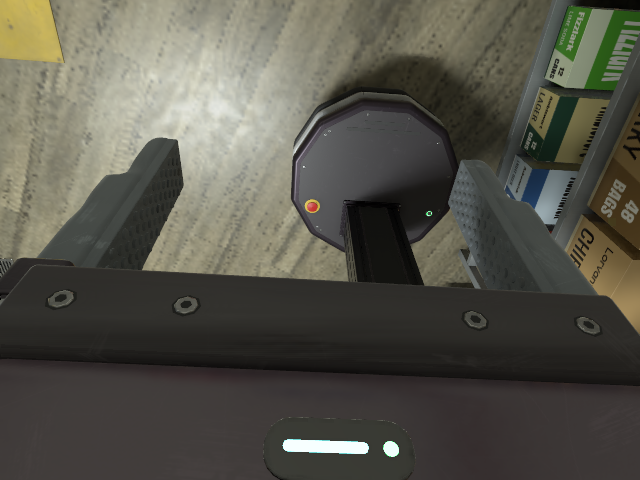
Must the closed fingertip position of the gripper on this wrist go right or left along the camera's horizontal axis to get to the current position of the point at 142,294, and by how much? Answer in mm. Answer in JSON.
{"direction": "left", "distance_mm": 31}

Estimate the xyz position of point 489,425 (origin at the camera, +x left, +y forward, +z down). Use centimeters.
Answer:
(-2.3, 5.7, 2.5)

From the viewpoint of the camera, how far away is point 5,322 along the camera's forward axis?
0.215ft

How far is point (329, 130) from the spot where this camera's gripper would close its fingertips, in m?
1.063

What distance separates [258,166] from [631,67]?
109.2cm

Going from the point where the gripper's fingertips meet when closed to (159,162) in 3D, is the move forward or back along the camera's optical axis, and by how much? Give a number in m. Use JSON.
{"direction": "back", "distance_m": 0.024}

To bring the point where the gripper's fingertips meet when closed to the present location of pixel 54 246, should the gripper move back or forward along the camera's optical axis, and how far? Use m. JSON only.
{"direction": "back", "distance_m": 0.062}

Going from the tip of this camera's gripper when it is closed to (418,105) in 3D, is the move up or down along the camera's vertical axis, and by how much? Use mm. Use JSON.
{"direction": "up", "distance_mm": 371}

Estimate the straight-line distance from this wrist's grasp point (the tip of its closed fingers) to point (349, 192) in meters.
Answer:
1.140

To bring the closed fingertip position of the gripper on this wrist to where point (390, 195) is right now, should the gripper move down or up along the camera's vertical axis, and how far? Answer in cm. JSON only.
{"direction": "up", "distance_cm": 11.2}

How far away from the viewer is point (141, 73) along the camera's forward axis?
1.345 metres

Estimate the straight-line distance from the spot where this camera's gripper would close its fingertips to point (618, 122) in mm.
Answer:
1028

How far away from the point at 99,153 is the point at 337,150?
88.0 cm

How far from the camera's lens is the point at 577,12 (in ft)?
3.614

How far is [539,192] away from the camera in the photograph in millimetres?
1315

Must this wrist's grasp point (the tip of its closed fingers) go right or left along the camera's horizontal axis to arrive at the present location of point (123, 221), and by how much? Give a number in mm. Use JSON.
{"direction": "left", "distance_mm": 52}

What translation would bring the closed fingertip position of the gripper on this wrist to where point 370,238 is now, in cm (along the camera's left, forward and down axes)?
(-13.8, 98.0, 2.2)

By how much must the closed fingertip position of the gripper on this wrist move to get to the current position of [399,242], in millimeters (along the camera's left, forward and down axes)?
(-216, 975, 33)

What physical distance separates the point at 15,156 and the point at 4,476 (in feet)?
5.955

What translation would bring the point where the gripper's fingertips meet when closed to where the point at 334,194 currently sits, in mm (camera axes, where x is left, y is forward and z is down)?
(-45, 1133, -115)
